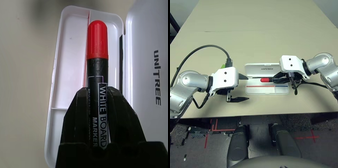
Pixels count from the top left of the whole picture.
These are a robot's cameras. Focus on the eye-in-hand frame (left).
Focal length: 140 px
The distance from the camera to the spot at (25, 37) comes out to 177 millimeters.
The estimated depth of the red marker at (97, 38) from the camera is 107 millimeters.
The estimated depth of the spot at (144, 68) from the camera is 150 millimeters.
The spot at (25, 37) and the red marker at (97, 38) are 114 millimeters apart.
From where the picture was taken, the spot at (107, 68) is about 109 millimeters away.
The vector from the spot at (20, 40) to the spot at (144, 68) has a length of 154 millimeters.
In camera coordinates, the spot at (44, 65) has a depth of 175 millimeters.
